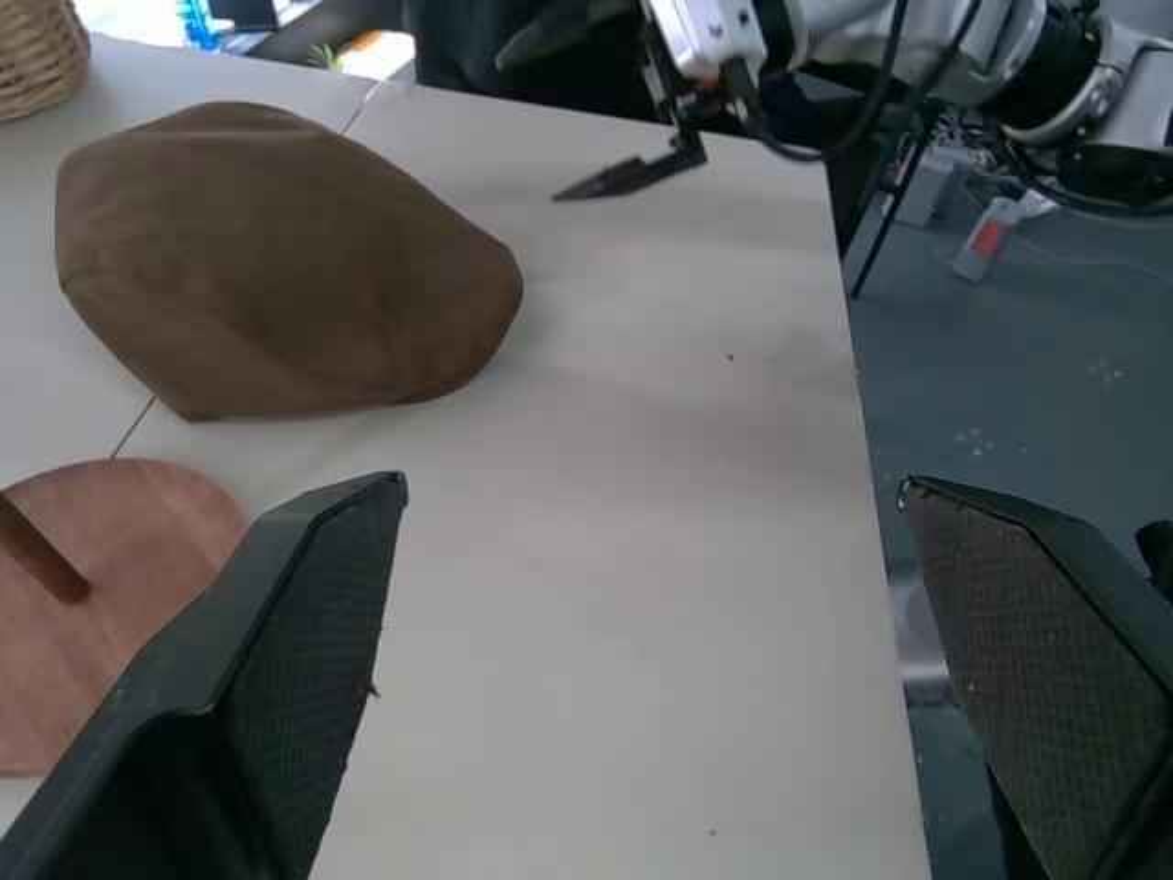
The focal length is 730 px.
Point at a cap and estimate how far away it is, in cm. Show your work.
Location: (275, 275)
Edge pixels: (58, 269), (504, 246)
Apparent span = sqrt((504 - 58)**2 + (269 - 246)**2) = 447 px
True span ~ 22.2 cm
Distance from the camera = focal length * true span / apparent span = 730 * 22.2 / 447 = 36.3 cm
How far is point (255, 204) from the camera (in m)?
0.35
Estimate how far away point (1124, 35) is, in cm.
36.1
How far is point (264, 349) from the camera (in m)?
0.34
